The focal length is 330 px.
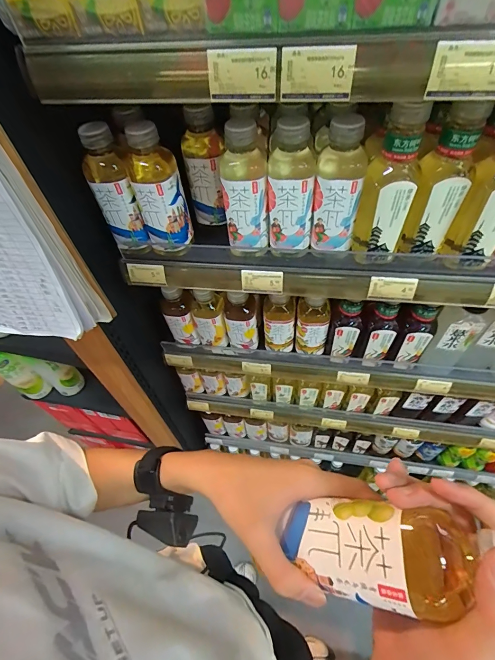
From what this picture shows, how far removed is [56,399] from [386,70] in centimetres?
111.6

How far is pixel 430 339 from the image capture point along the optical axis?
0.597 m

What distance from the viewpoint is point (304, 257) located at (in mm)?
509

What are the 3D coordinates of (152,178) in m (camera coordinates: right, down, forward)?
(-0.135, -0.215, 0.466)

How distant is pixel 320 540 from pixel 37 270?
41.9 cm

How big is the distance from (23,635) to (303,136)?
505 millimetres

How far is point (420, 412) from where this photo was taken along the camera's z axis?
0.817m

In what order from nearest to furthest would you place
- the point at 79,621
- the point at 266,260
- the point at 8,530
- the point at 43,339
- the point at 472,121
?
the point at 79,621 → the point at 8,530 → the point at 472,121 → the point at 266,260 → the point at 43,339

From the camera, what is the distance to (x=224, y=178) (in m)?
0.445

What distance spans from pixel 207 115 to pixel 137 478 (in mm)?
465

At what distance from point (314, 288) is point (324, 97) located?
0.855 ft

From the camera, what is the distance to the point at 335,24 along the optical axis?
11.44 inches

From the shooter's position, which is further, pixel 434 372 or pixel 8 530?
pixel 434 372

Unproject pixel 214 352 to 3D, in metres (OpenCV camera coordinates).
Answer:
(-0.075, 0.050, 0.740)

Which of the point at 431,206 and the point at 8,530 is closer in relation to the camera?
the point at 8,530

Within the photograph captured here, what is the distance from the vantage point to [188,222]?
1.733 feet

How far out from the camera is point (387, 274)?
1.598 ft

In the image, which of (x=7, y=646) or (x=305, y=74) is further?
(x=305, y=74)

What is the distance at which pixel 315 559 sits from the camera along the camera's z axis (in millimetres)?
237

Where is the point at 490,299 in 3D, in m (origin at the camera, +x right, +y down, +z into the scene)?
(0.352, -0.044, 0.474)

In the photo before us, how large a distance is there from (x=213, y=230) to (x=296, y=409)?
21.65 inches

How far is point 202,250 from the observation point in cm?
51.4

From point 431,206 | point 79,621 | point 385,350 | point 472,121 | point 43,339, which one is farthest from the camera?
point 43,339
